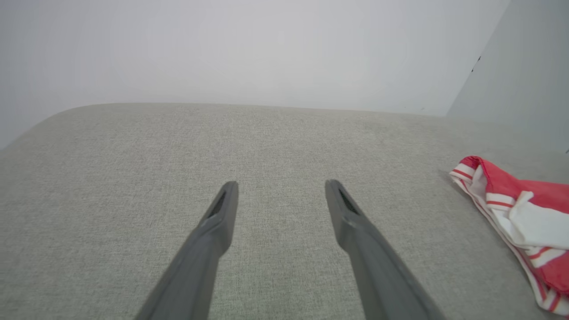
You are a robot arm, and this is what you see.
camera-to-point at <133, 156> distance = 26.6 centimeters
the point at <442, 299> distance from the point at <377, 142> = 21.7 centimeters
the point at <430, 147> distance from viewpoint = 34.3 centimeters
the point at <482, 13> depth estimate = 56.2 centimeters
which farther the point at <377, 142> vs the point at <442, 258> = the point at <377, 142>
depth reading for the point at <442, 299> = 17.1 centimeters
